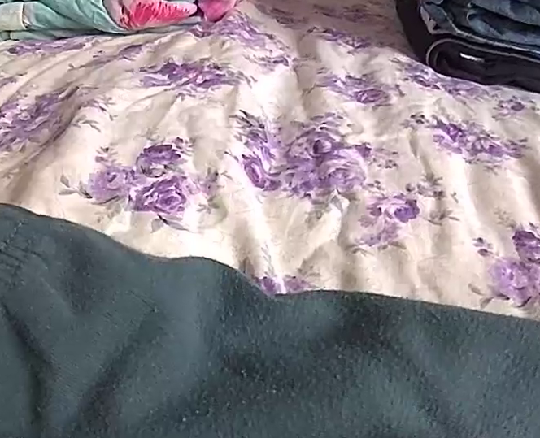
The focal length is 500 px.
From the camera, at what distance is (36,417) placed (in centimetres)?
9.6

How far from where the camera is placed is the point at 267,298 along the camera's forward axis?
129mm

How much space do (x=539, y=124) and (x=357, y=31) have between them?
17.8 cm

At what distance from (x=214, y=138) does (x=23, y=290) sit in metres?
0.125

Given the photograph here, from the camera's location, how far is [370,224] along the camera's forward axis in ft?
0.616

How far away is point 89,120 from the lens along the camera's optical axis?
21.0 centimetres

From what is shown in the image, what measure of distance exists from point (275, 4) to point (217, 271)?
38.9 centimetres

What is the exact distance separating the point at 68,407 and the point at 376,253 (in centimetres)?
11.6

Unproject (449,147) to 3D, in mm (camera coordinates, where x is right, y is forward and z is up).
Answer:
(89, 239, 38)

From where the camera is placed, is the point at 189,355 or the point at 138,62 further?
the point at 138,62

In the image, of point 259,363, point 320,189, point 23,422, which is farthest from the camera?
point 320,189

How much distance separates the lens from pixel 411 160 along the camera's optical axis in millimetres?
227

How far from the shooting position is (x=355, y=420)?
0.345 ft

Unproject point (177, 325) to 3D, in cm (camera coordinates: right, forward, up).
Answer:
(-2.2, 11.6, -2.5)

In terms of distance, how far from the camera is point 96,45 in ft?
1.120

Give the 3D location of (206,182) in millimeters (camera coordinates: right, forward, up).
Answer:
(-24, 192, 14)

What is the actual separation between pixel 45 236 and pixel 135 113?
12.8 cm

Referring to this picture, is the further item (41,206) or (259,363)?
(41,206)

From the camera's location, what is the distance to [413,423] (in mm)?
105

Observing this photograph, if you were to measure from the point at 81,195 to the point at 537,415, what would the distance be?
0.163 metres

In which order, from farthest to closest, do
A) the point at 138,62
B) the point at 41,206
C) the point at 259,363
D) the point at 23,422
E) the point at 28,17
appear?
the point at 28,17 → the point at 138,62 → the point at 41,206 → the point at 259,363 → the point at 23,422

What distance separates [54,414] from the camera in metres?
0.098

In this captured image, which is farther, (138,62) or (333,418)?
(138,62)
